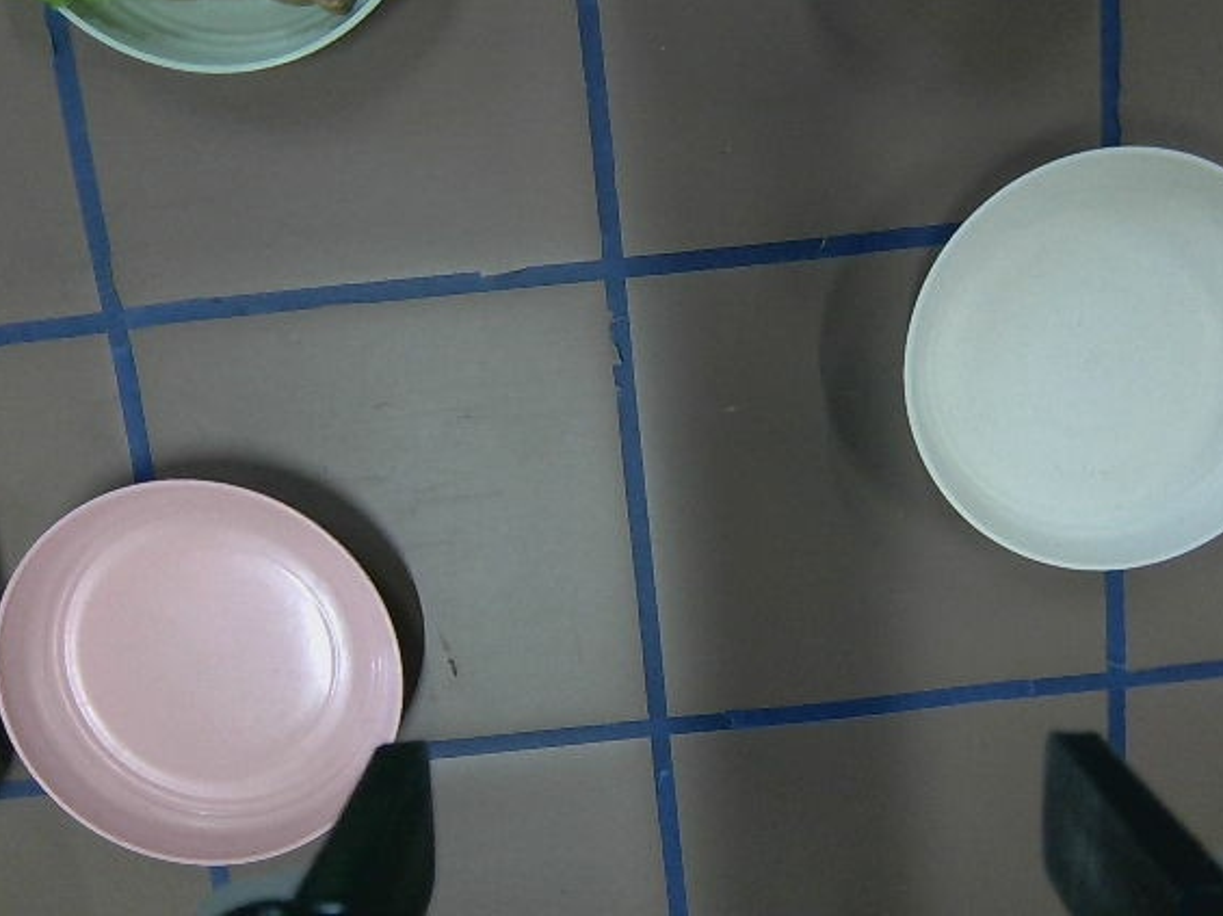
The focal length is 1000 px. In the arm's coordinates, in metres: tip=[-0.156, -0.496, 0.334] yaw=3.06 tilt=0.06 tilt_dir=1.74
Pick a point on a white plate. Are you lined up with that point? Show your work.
White plate: pixel (1113, 360)
Spot straight below the gripper: (667, 400)
Offset right in the image ≈ 0.219 m
Offset up in the image ≈ 0.020 m
Image right, in the arm's axes = (cos(yaw), sin(yaw)) = (cos(3.06), sin(3.06)) = (-0.997, 0.082)
Image up, in the arm's axes = (-sin(yaw), cos(yaw)) = (-0.082, -0.997)
Move = offset right × image right + offset up × image up = 0.219 × (-0.997, 0.082) + 0.020 × (-0.082, -0.997) = (-0.220, -0.002) m
Target = tip + move = (-0.156, -0.496) + (-0.220, -0.002) = (-0.376, -0.498) m
Length of the move = √((-0.220)² + (-0.002)²) = 0.220 m
Lined up (within 0.02 m)? 0.220 ≥ 0.02, so no
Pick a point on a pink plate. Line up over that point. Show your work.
Pink plate: pixel (200, 668)
Spot straight below the gripper: (667, 400)
Offset right in the image ≈ -0.244 m
Offset up in the image ≈ -0.140 m
Image right, in the arm's axes = (cos(yaw), sin(yaw)) = (cos(3.06), sin(3.06)) = (-0.997, 0.082)
Image up, in the arm's axes = (-sin(yaw), cos(yaw)) = (-0.082, -0.997)
Move = offset right × image right + offset up × image up = -0.244 × (-0.997, 0.082) + (-0.140) × (-0.082, -0.997) = (0.255, 0.120) m
Target = tip + move = (-0.156, -0.496) + (0.255, 0.120) = (0.099, -0.376) m
Length of the move = √(0.255² + 0.120²) = 0.282 m
Already lined up (within 0.02 m)? 0.282 ≥ 0.02, so no
